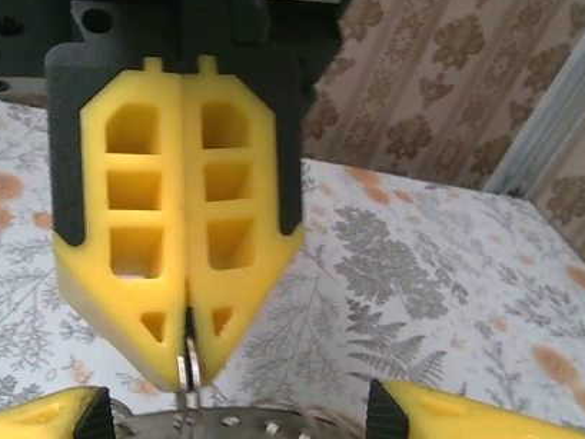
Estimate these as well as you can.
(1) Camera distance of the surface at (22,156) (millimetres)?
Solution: The distance from the camera to the surface at (22,156) is 479 millimetres.
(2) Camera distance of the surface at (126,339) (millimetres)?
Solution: The distance from the camera to the surface at (126,339) is 105 millimetres.
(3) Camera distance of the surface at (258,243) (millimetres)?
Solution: The distance from the camera to the surface at (258,243) is 114 millimetres.
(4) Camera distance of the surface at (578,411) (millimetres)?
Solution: The distance from the camera to the surface at (578,411) is 472 millimetres.
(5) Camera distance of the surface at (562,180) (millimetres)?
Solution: The distance from the camera to the surface at (562,180) is 783 millimetres.
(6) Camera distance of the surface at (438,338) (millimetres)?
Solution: The distance from the camera to the surface at (438,338) is 482 millimetres.
